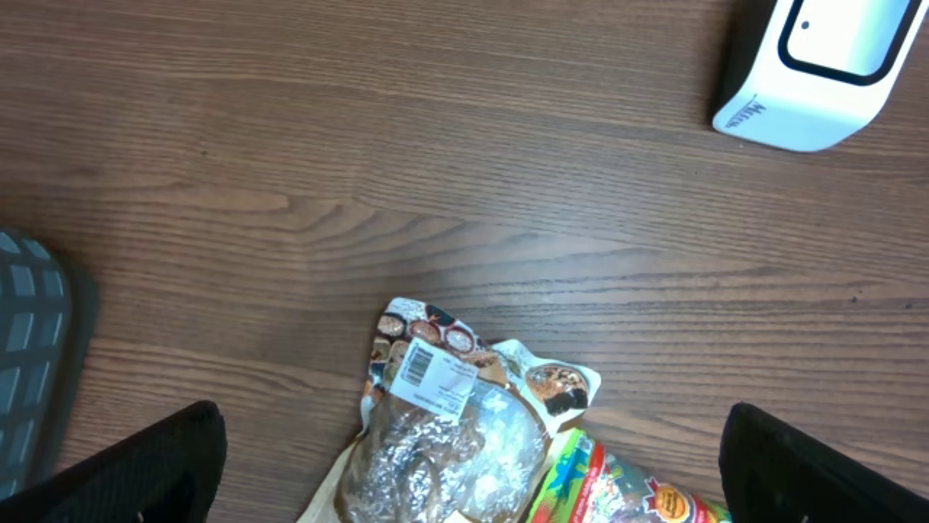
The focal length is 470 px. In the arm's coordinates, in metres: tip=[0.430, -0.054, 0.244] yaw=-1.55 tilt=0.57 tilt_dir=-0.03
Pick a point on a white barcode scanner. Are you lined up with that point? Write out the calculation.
White barcode scanner: at (820, 66)
Going straight down, the gripper lands at: (454, 350)
Error right in the image ~ 0.230 m
Error up in the image ~ 0.183 m
Image right, in the arm's axes = (cos(yaw), sin(yaw)) = (cos(-1.55), sin(-1.55)) = (0.021, -1.000)
Image up, in the arm's axes = (-sin(yaw), cos(yaw)) = (1.000, 0.021)
Move = error right * image right + error up * image up = 0.230 * (0.021, -1.000) + 0.183 * (1.000, 0.021) = (0.188, -0.226) m
New position = tip + move = (0.430, -0.054) + (0.188, -0.226) = (0.618, -0.280) m
Length of the move = sqrt(0.188**2 + (-0.226)**2) = 0.294 m
Lined up (within 0.02 m)? 0.294 >= 0.02, so no
